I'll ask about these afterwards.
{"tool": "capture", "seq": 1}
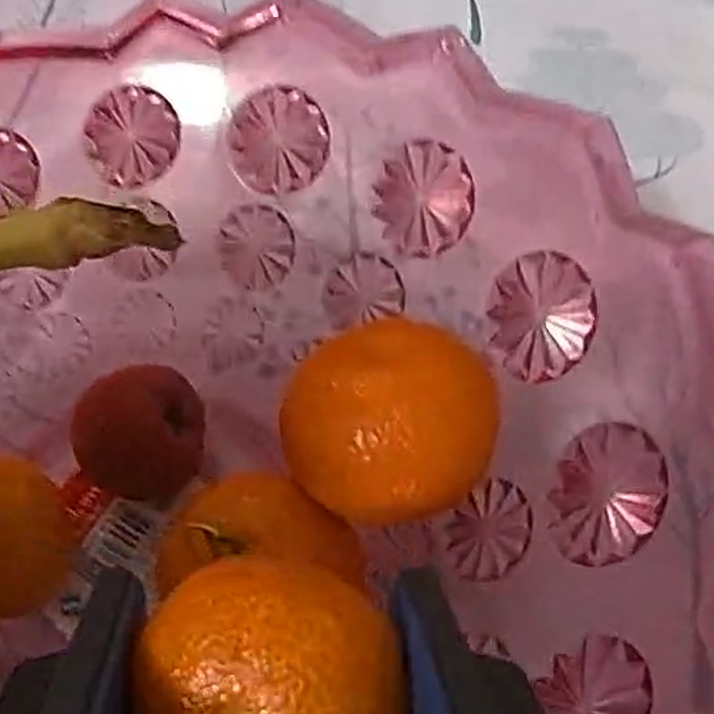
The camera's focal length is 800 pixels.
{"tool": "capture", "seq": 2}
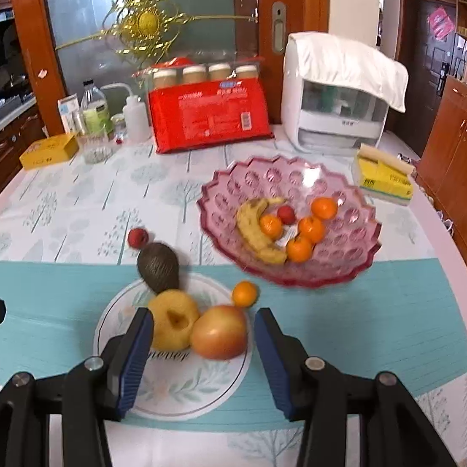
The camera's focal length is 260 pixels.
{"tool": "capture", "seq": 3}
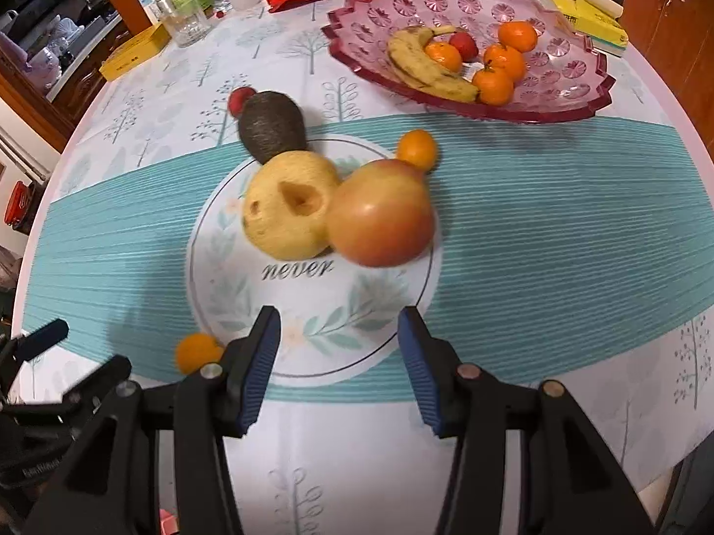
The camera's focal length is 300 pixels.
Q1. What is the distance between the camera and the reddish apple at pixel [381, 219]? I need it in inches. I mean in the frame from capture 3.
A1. The camera is 5.8 in from the reddish apple at pixel [381, 219].

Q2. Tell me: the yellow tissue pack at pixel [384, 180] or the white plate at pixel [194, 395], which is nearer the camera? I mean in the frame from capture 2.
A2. Pretty sure it's the white plate.

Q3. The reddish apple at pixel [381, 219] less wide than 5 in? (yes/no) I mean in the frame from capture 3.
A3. yes

